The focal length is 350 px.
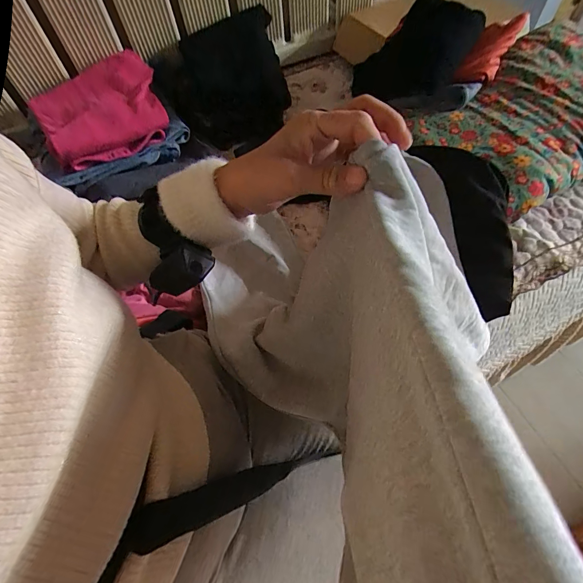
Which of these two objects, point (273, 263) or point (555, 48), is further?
point (555, 48)

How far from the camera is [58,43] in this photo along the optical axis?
68.1cm

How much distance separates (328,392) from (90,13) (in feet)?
2.717

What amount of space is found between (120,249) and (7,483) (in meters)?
0.215

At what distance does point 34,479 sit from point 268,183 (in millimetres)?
212

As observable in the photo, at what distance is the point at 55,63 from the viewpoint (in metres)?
0.700

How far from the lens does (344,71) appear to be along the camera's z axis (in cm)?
82.0

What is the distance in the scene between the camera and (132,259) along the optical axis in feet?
1.067

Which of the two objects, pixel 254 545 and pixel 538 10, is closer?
pixel 254 545

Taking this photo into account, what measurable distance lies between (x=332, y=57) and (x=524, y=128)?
52.0 cm

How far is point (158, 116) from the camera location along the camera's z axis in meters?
0.637

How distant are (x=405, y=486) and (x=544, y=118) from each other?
714 millimetres

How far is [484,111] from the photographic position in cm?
63.1

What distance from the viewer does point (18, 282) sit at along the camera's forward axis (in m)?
0.194

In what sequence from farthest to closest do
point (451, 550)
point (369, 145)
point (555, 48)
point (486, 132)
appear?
point (555, 48) → point (486, 132) → point (369, 145) → point (451, 550)

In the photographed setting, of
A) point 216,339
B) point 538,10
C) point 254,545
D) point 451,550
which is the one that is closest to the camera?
point 451,550

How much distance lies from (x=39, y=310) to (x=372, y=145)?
8.64 inches

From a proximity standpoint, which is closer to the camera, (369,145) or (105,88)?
(369,145)

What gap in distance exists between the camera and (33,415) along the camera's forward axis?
0.539 feet

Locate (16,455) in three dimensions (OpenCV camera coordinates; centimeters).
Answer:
(-12.3, 7.3, 15.5)

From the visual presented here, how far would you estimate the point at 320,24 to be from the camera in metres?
0.859

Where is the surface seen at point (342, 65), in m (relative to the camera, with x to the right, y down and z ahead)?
(0.121, -0.532, 0.817)

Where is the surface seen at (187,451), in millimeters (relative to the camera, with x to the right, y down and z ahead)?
(-84, 130, 281)
